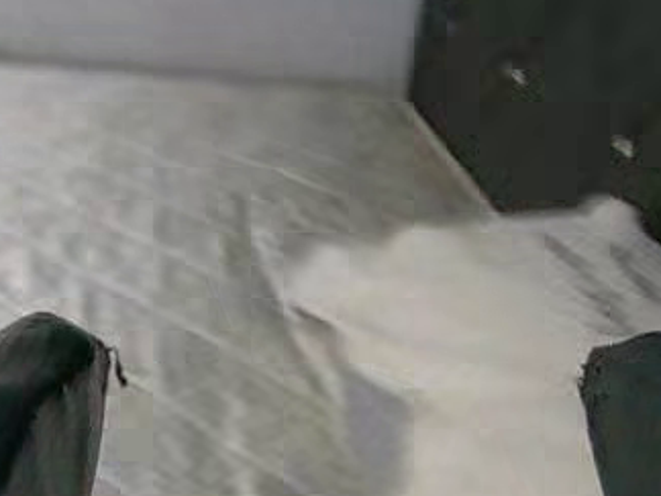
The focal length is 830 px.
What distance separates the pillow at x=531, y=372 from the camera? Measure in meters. Approximately 0.504 meters
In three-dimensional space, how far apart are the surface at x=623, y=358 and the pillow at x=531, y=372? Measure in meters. Approximately 0.419 meters
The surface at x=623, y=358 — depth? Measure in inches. Approximately 3.9 inches
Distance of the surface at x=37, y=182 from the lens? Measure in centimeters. Approximately 98.0 centimeters
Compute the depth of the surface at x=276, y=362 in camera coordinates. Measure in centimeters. Approximately 73.1 centimeters
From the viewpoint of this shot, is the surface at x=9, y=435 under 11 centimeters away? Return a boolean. True
